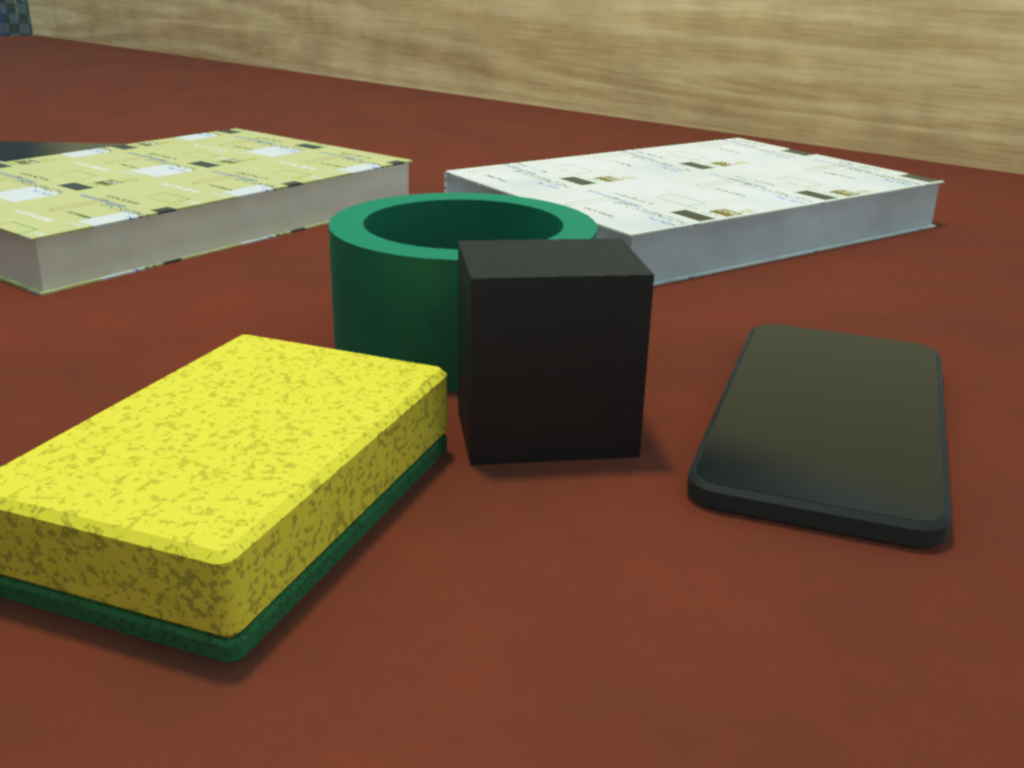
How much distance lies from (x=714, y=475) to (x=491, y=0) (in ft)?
2.75

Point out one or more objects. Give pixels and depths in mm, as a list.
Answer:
- sponge (217, 491): 234 mm
- block (552, 349): 297 mm

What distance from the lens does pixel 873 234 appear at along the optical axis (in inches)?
22.23

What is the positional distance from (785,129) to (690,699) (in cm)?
72.5

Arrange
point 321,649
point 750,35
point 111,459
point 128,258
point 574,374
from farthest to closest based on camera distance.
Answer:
point 750,35 > point 128,258 > point 574,374 > point 111,459 > point 321,649

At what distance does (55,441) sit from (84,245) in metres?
0.23

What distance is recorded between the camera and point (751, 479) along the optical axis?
0.29 metres

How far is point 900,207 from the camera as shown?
1.872ft

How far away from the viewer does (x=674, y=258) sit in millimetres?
481

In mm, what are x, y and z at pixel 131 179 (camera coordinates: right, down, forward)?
(-204, -110, 545)

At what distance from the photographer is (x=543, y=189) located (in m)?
0.54

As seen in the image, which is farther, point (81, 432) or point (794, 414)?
point (794, 414)

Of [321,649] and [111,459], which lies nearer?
[321,649]

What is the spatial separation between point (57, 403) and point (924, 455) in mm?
279

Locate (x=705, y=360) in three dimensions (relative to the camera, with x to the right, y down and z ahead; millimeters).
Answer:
(75, -9, 392)

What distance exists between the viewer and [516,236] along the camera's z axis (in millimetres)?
422

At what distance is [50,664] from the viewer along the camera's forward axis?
0.720ft

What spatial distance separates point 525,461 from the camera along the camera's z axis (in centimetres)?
31.0
